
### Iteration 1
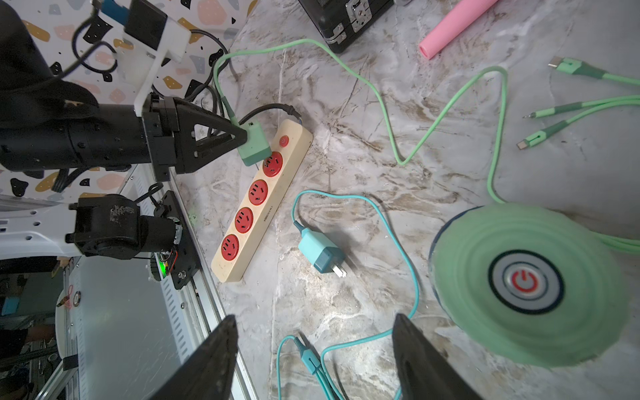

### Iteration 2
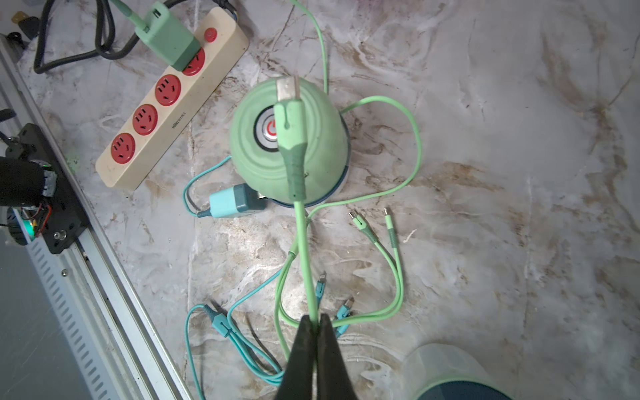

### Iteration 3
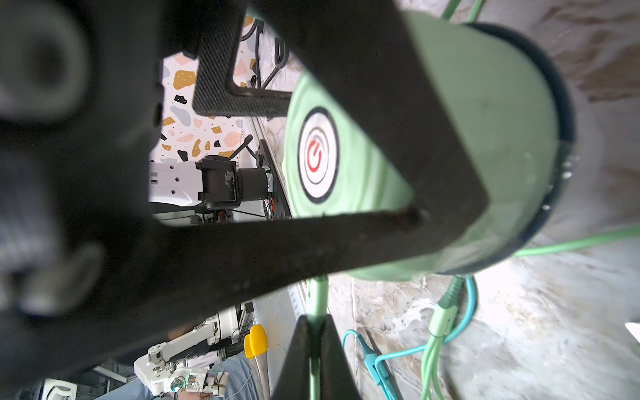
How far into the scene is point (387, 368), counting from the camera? 8.4 inches
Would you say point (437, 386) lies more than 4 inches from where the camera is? yes
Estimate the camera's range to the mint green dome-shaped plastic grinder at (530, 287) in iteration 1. 4.4 inches
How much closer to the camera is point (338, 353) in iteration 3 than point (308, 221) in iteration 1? 9.5 inches
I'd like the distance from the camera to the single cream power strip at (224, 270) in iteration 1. 13.3 inches
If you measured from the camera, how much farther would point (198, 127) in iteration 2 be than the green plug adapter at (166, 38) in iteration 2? 2.4 inches
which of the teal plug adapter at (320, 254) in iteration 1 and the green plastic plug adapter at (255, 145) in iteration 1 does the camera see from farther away the green plastic plug adapter
